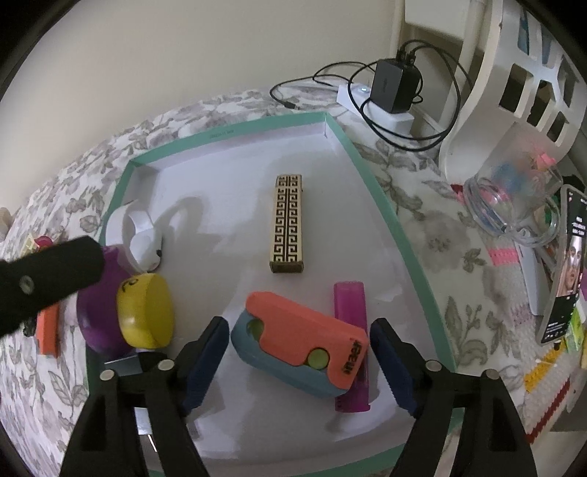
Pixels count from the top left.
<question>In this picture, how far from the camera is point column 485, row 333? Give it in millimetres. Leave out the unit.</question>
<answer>128</answer>
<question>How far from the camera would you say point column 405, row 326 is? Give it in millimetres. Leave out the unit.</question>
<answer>133</answer>
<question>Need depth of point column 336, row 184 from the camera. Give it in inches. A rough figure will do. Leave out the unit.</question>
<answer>7</answer>
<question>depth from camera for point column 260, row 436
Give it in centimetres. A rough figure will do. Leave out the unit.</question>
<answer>10</answer>
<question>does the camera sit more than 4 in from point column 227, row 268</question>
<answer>yes</answer>
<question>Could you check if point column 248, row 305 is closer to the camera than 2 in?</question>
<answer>no</answer>
